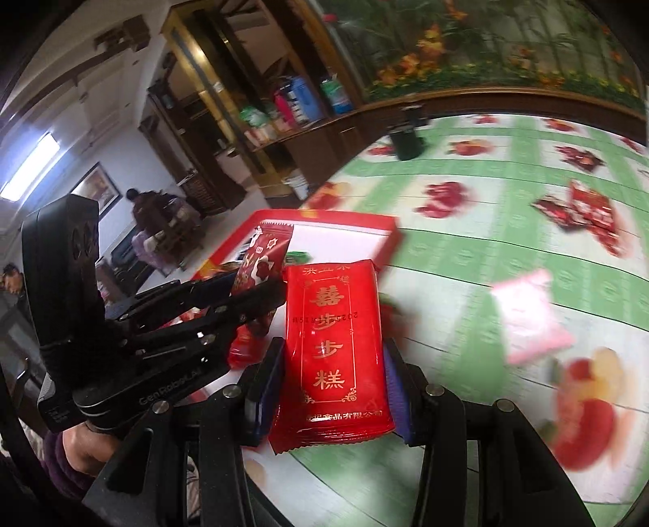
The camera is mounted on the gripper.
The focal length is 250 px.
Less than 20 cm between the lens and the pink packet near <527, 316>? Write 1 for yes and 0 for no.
1
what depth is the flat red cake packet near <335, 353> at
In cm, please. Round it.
Estimated at 11 cm.
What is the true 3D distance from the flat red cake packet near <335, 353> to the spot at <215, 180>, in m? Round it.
Close to 3.93 m.
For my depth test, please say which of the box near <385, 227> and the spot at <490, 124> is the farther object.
The farther one is the spot at <490, 124>.
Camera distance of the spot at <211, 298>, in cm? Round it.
Maybe 17 cm.
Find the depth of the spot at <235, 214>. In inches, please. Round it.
Roughly 128 in from the viewpoint.
